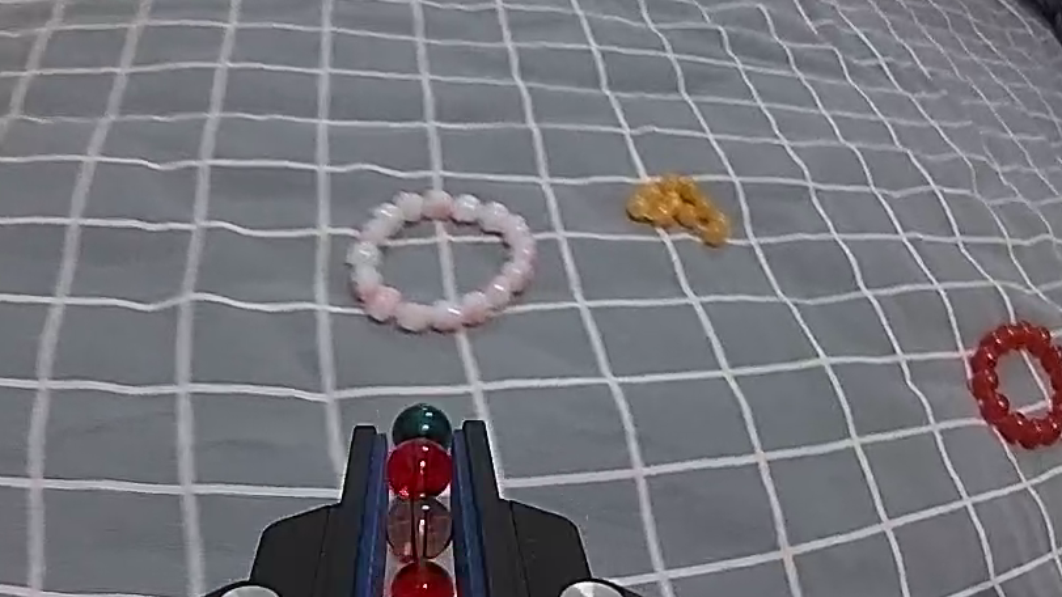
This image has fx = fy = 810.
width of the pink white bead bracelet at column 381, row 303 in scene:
0.072 metres
